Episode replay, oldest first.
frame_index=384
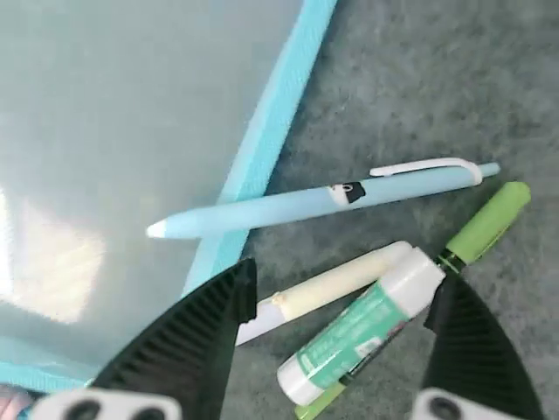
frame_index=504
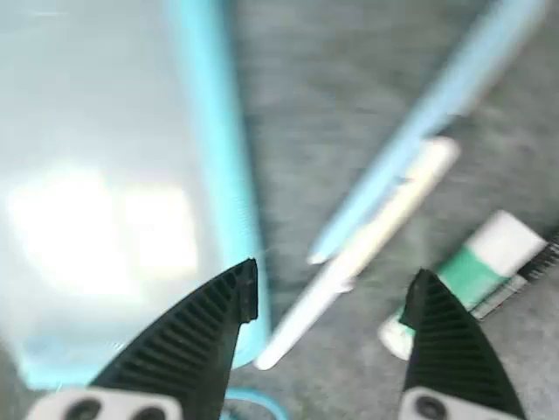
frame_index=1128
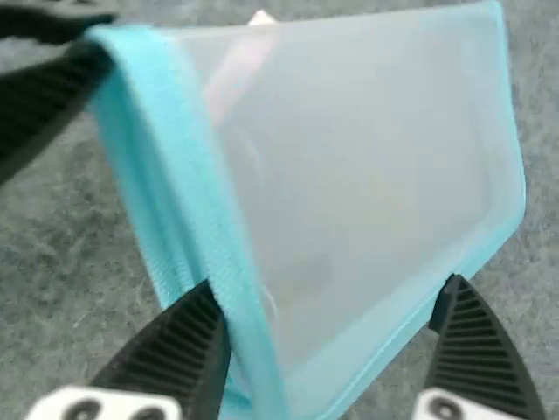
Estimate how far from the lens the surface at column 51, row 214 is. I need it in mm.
The depth of the surface at column 51, row 214 is 204mm.

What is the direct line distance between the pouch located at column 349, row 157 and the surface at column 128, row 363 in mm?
From the pouch located at column 349, row 157 to the surface at column 128, row 363 it is 145mm.

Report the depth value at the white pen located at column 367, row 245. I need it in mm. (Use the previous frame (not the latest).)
The white pen located at column 367, row 245 appears at a camera distance of 180mm.

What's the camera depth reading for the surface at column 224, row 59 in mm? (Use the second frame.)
Along the camera's viewing axis, the surface at column 224, row 59 is 164mm out.

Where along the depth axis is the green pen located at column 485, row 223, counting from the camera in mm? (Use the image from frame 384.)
The green pen located at column 485, row 223 sits 170mm from the camera.

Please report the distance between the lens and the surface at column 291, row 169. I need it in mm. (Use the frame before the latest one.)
The image puts the surface at column 291, row 169 at a depth of 179mm.

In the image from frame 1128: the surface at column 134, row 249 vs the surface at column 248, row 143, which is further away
Between the surface at column 134, row 249 and the surface at column 248, row 143, the object deeper in the scene is the surface at column 134, row 249.

